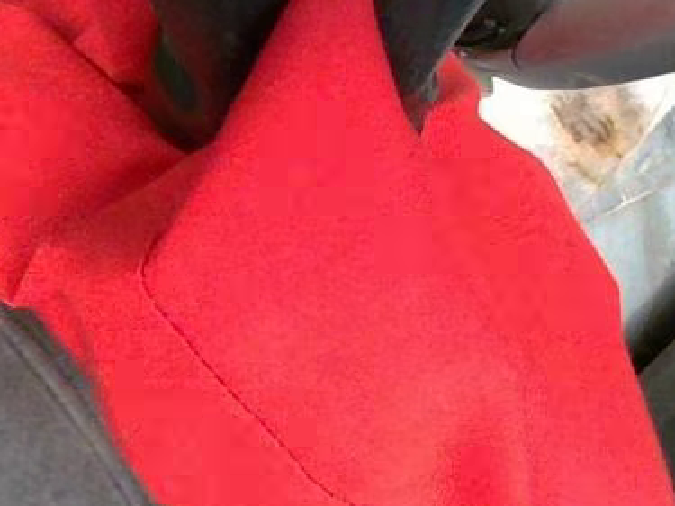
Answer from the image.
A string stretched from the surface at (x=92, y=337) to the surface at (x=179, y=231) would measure 0.7 inches.
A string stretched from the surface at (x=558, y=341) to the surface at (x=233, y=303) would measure 2.9 inches.
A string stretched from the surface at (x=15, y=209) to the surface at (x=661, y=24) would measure 10.8 inches.
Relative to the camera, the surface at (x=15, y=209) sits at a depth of 3.5 inches.
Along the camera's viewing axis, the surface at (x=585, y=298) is 5.4 inches out.
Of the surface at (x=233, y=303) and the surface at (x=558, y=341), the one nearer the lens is the surface at (x=233, y=303).
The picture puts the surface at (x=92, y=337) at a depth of 2.8 inches.
